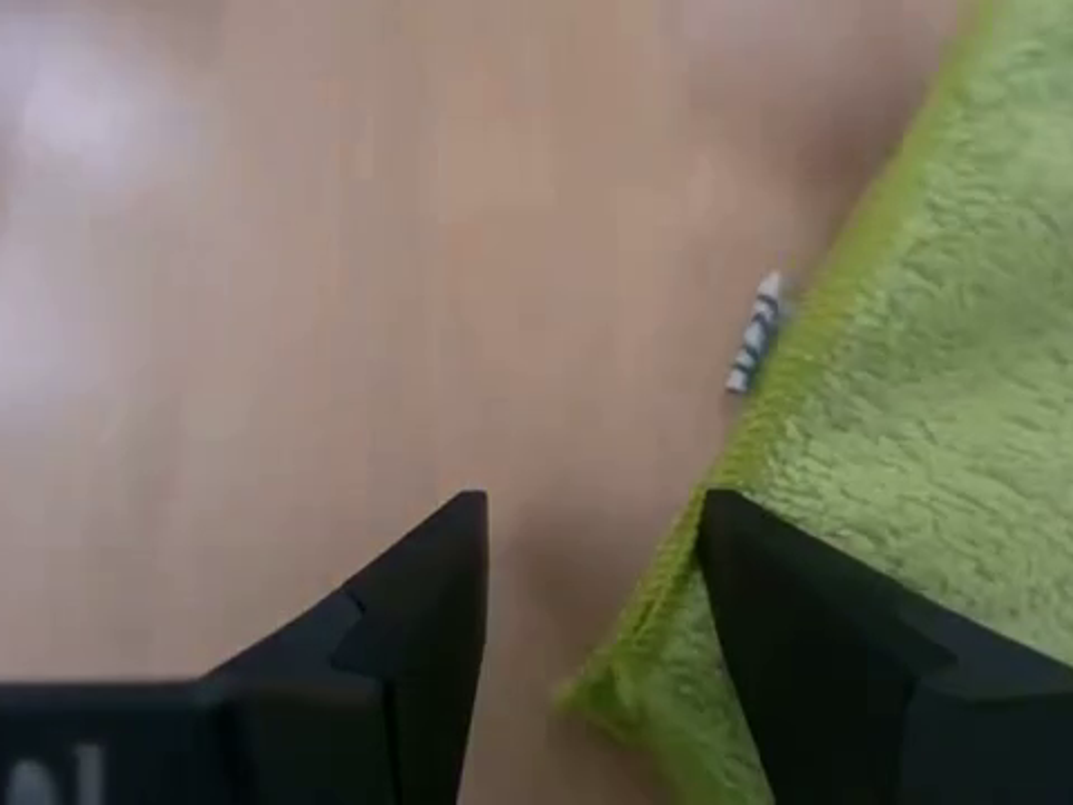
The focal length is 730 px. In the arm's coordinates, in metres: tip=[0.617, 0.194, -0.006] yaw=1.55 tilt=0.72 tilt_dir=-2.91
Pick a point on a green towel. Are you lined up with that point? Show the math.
Green towel: at (1000, 432)
Going straight down, the gripper lands at: (617, 530)
Offset right in the picture ≈ 0.057 m
Offset up in the picture ≈ 0.013 m
Picture right, in the arm's axes = (cos(yaw), sin(yaw)) = (cos(1.55), sin(1.55)) = (0.021, 1.000)
Picture up, in the arm's axes = (-sin(yaw), cos(yaw)) = (-1.000, 0.021)
Move = offset right × picture right + offset up × picture up = 0.057 × (0.021, 1.000) + 0.013 × (-1.000, 0.021) = (-0.012, 0.057) m
Goal = tip + move = (0.617, 0.194) + (-0.012, 0.057) = (0.605, 0.251) m
Distance to move = √((-0.012)² + 0.057²) = 0.058 m
Lined up (within 0.02 m)? 0.058 ≥ 0.02, so no
